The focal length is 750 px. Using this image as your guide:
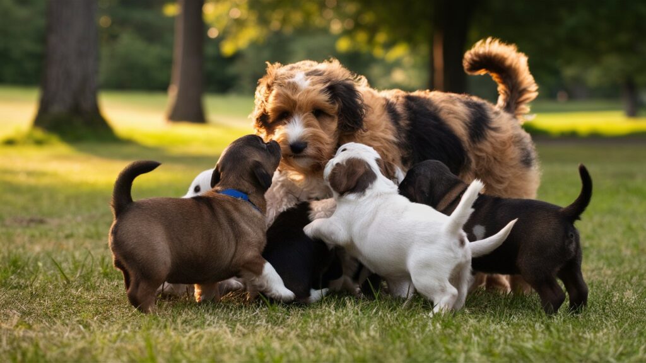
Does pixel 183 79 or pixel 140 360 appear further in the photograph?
pixel 183 79

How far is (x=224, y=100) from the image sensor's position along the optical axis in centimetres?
4984

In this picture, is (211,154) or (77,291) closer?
(77,291)

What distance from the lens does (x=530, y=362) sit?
3.29 metres

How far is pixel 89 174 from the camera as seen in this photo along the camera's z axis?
13.4m

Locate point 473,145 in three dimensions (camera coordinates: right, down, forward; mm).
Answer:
(1167, -281, 5781)

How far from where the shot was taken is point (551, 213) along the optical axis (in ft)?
14.4

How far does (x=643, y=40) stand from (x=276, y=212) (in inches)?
824

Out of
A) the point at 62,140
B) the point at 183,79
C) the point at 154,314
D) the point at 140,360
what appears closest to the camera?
the point at 140,360

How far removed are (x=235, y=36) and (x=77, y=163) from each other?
11825mm

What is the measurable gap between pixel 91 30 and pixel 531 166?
1505 cm

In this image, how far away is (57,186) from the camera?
38.7ft

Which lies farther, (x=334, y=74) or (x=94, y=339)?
(x=334, y=74)

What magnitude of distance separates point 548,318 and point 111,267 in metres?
3.30

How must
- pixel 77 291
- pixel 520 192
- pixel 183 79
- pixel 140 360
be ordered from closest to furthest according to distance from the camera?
pixel 140 360, pixel 77 291, pixel 520 192, pixel 183 79

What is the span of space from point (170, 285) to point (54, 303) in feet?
2.64

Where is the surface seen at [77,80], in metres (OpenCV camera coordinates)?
(-6.11, -2.53, 18.59)

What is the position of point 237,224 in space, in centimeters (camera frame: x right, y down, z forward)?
(-53, 27, 461)

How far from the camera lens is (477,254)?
14.6 ft

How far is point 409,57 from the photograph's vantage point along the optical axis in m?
41.3

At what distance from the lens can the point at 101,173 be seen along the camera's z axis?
13.5m

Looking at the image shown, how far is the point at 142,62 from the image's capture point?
60.6m

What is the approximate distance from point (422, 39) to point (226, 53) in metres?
7.03
